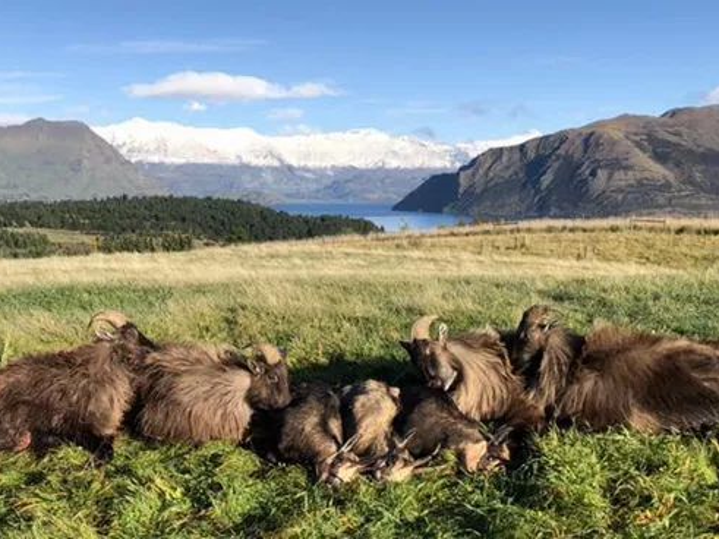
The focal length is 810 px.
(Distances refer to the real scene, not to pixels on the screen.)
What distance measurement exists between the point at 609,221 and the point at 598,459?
47936 millimetres

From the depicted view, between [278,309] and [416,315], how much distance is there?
2.20m

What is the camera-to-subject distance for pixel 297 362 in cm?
980

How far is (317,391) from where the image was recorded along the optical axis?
282 inches

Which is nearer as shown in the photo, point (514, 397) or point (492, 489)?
point (492, 489)

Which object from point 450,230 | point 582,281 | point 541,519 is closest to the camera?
point 541,519

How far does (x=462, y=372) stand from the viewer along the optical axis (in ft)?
23.1

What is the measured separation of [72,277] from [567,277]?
514 inches

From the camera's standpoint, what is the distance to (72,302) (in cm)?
1562

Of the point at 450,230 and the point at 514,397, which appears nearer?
the point at 514,397

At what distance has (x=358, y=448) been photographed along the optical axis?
21.3ft

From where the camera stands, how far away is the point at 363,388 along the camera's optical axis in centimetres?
697

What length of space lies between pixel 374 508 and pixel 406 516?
0.24 meters

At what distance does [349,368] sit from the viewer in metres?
9.33

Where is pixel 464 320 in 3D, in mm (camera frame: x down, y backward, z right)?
(707, -11354, 1473)

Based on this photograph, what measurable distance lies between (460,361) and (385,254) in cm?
3302

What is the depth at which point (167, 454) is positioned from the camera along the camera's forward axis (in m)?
6.84

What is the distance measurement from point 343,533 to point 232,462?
63.0 inches

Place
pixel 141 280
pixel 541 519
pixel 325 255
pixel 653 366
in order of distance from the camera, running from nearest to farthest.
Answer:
pixel 541 519
pixel 653 366
pixel 141 280
pixel 325 255

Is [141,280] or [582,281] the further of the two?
[141,280]

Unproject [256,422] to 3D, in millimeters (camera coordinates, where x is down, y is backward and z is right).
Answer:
(1364, -7175, -914)

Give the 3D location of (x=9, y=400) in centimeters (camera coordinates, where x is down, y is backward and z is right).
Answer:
(119, -725, -318)

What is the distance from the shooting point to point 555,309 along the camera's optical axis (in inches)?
476
